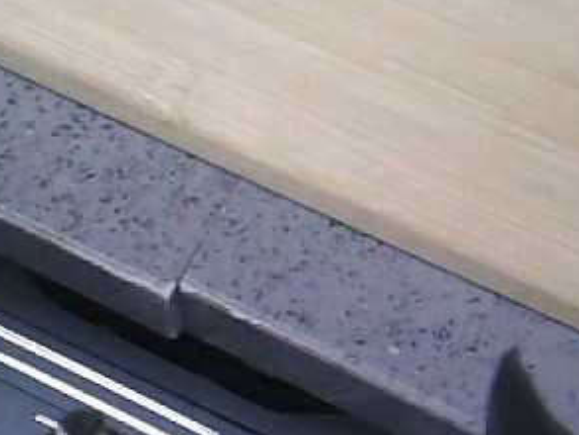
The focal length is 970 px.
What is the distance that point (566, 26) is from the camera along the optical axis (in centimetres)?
29.4

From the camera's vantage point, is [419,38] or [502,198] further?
[419,38]

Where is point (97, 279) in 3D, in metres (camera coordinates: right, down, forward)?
(-0.056, 0.018, 0.283)

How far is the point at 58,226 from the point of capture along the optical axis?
0.276 m

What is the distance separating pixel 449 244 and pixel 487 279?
0.60 inches

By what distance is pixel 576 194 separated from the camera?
0.270 metres

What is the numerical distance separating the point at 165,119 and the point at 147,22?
32mm

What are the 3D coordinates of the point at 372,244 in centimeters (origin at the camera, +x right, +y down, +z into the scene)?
(2.4, 0.8, 27.8)

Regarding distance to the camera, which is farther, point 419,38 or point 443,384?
point 419,38

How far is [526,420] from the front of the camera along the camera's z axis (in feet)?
0.344

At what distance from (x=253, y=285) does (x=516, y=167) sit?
8.1cm

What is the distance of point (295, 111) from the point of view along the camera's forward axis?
0.278 metres

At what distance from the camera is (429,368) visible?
264 mm

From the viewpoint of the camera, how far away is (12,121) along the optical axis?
0.289 metres

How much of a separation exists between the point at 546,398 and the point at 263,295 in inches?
3.18

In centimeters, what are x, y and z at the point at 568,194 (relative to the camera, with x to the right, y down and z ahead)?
(7.7, -0.6, 27.0)

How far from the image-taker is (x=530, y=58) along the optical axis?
28.8cm

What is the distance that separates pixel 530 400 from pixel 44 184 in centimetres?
19.7

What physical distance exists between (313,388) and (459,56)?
0.107 metres

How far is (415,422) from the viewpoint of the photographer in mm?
270

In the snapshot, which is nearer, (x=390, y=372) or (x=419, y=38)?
(x=390, y=372)
